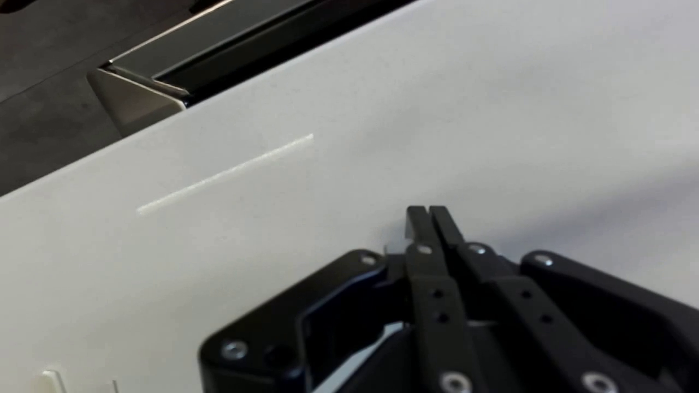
Verify: the surface at (353, 162) has smaller depth from the camera than the surface at (217, 48). Write 1 for yes and 0 for no.
1
please estimate depth for the surface at (28, 328)
around 9 inches
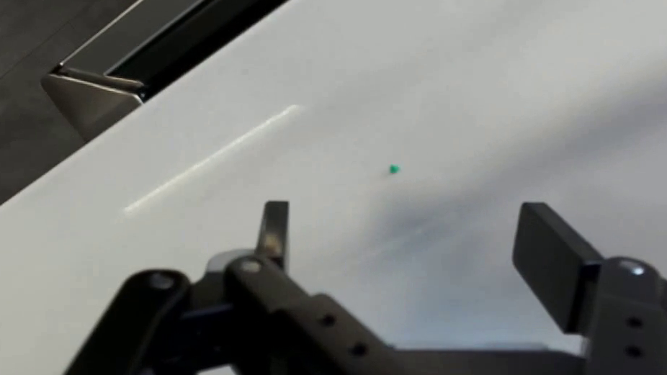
Verify: the surface at (17, 319) has smaller depth from the camera than the surface at (585, 174). Write 1 for yes and 0 for no.
0
please estimate depth for the surface at (20, 278)
around 10 inches
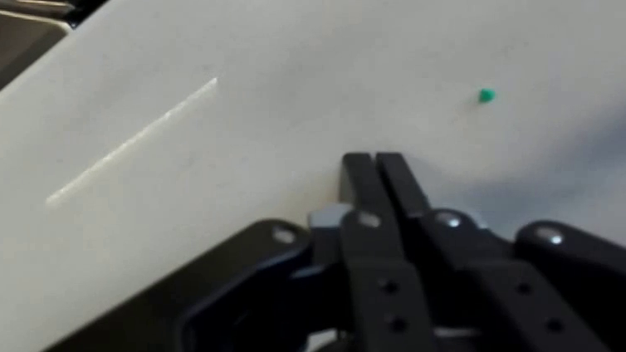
Verify: the surface at (246, 207) has smaller depth from the camera than the surface at (529, 242). Write 1 for yes and 0 for no.
0
please estimate depth for the surface at (53, 330)
around 8 inches
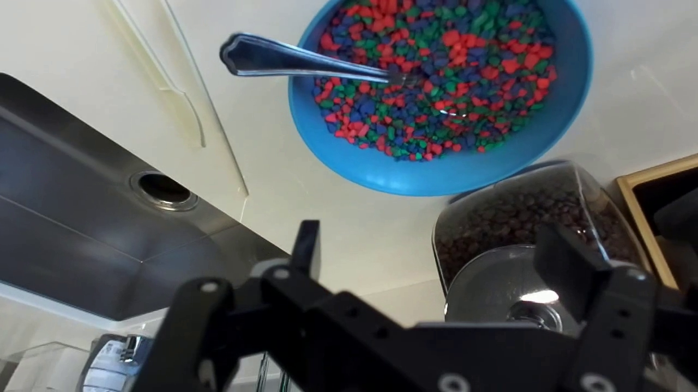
Verify: the surface at (498, 26) has smaller depth from the camera than the surface at (337, 160). Write 1 for yes and 0 for no.
1
please estimate depth for the surface at (357, 173)
around 12 inches
